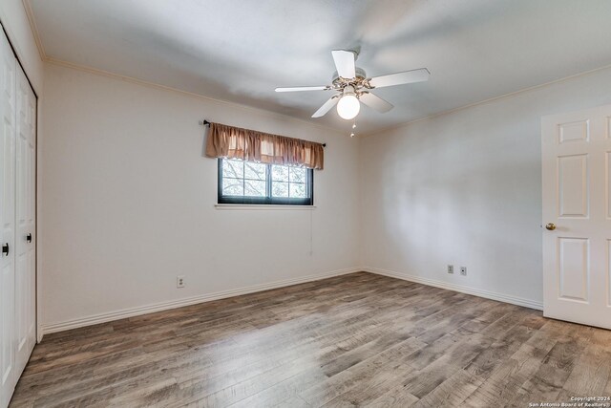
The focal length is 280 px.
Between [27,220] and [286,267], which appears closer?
[27,220]

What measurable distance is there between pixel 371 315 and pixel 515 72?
2875 millimetres

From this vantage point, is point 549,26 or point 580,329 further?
point 580,329

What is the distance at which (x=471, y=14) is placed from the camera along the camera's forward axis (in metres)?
1.98

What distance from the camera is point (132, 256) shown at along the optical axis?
2955mm

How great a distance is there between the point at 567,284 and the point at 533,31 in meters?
2.38

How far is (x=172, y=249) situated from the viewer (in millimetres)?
3197

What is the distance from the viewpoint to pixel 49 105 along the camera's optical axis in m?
2.56

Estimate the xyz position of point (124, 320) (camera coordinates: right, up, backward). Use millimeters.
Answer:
(-1831, -1179, -2816)

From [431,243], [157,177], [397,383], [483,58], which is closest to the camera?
[397,383]

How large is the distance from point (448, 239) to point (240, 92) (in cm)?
341

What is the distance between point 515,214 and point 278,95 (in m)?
3.18

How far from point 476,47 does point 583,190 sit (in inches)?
69.0

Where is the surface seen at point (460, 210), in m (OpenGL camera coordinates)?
(2.13, -0.09, -3.83)

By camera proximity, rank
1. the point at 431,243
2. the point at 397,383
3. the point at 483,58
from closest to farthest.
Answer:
the point at 397,383
the point at 483,58
the point at 431,243

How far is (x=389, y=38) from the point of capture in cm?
225

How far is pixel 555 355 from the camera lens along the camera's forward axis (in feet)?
6.95

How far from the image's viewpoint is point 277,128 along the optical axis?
409 cm

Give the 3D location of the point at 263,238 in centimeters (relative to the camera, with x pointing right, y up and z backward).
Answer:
(-60, -49, -393)

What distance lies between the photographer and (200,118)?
3.42 m

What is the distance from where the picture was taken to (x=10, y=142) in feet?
5.42

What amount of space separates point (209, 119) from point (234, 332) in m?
2.48

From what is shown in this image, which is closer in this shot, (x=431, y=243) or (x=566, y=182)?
(x=566, y=182)
